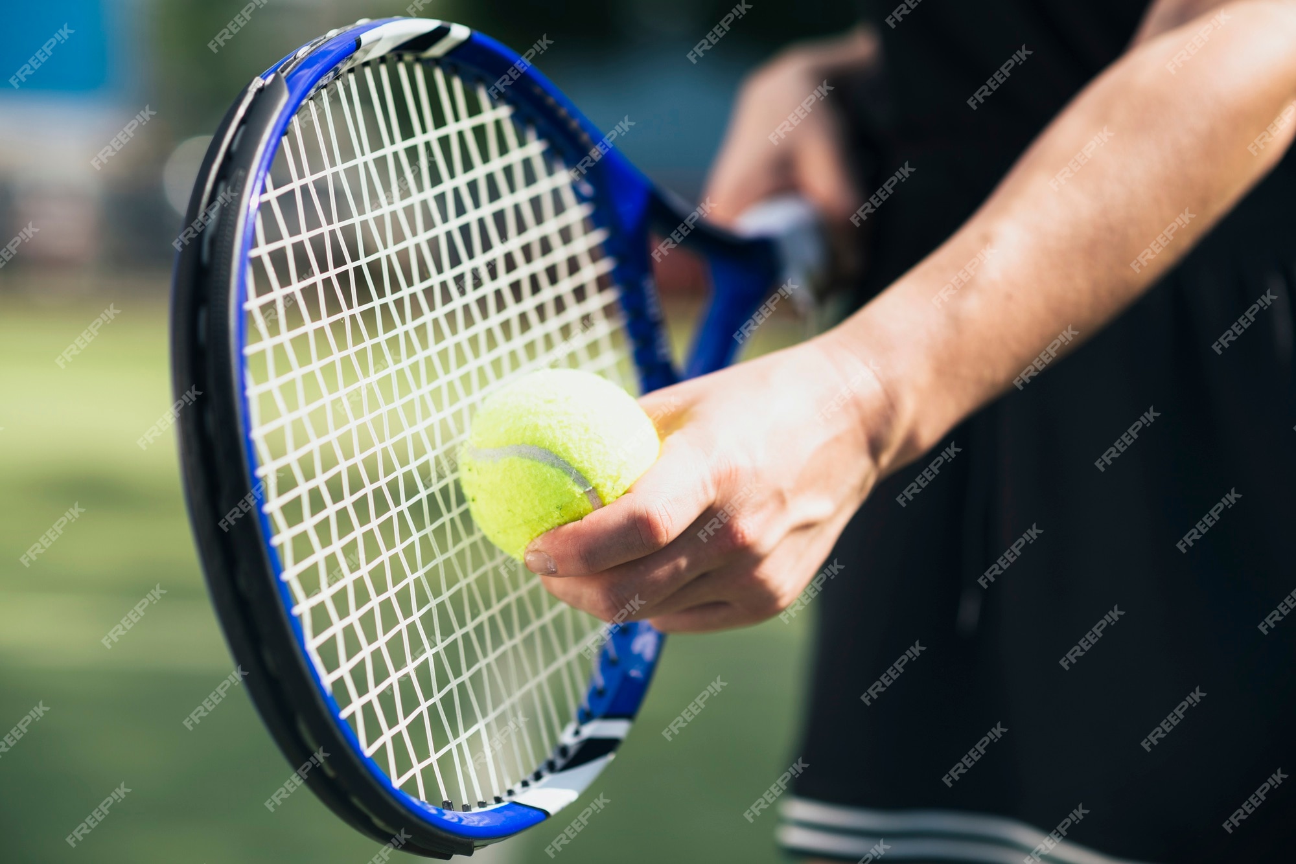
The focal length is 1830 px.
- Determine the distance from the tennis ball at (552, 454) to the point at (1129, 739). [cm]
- Approx. 29.7 cm
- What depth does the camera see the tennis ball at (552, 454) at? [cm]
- Approx. 58.5 cm
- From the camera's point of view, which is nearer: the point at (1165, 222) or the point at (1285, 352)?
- The point at (1165, 222)
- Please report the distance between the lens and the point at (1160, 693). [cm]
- Approx. 73.8 cm
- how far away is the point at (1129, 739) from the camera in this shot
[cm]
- Approx. 74.0 cm
